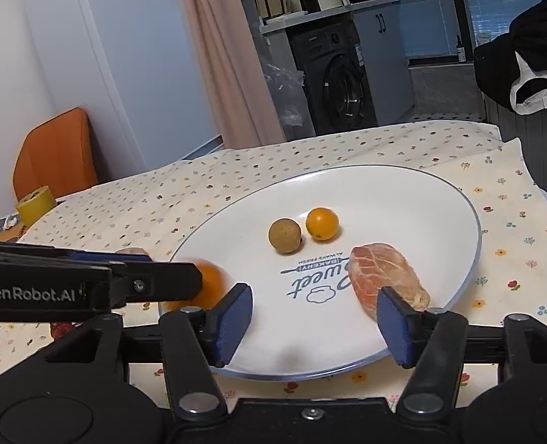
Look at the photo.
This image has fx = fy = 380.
> Find the distance between the spot at (x=188, y=75) and the camera. Tell me briefly.
Close to 3.9 ft.
> Does the spot at (x=342, y=280) fall at a range of less than 1 ft from the camera? Write 1 for yes and 0 for no.
1
> Is the spot at (x=407, y=179) nearer to the camera than the spot at (x=5, y=190), or the other way round? Tell me briefly.
Looks like the spot at (x=407, y=179).
> Find the distance between the spot at (x=446, y=88) and the camera. Tell me briefly.
Close to 7.7 ft.
